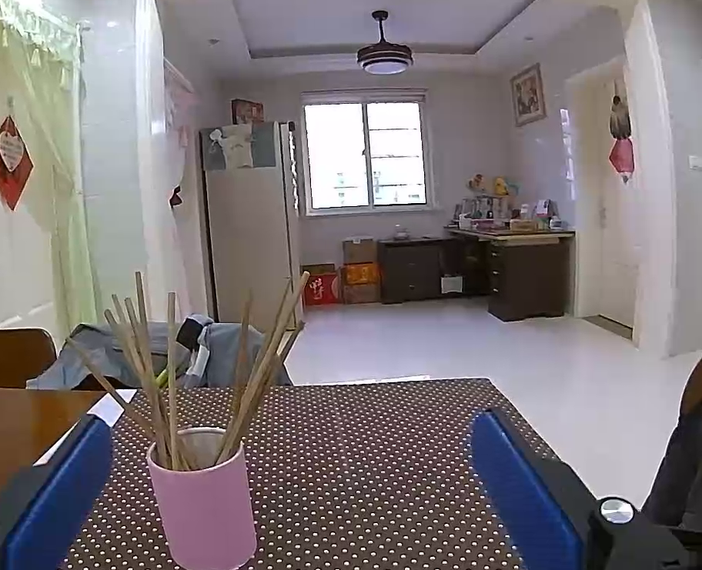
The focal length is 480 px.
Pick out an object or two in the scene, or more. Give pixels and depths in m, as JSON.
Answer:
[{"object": "cup", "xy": [204, 513], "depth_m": 0.336}]

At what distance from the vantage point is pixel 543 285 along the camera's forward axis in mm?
3940

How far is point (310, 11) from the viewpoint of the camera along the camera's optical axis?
3505 millimetres

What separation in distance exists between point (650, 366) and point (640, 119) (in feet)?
5.352

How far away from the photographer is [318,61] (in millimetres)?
4539

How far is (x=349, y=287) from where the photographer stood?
196.76 inches

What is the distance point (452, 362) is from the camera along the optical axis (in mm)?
3079

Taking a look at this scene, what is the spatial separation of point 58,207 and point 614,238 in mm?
3868

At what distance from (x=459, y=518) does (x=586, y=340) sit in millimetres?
3290

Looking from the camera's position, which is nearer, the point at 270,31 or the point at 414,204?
the point at 270,31

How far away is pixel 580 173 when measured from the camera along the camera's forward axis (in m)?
3.631

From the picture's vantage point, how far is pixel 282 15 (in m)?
3.530

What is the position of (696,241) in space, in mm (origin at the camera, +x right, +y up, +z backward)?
(2328, 285, -2575)

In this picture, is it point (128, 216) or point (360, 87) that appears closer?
point (128, 216)

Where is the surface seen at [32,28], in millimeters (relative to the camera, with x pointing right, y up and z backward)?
(-1368, 1158, -1546)

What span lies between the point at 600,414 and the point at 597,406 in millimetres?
110

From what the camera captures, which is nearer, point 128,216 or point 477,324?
point 128,216

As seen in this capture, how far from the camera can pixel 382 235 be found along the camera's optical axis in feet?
17.068
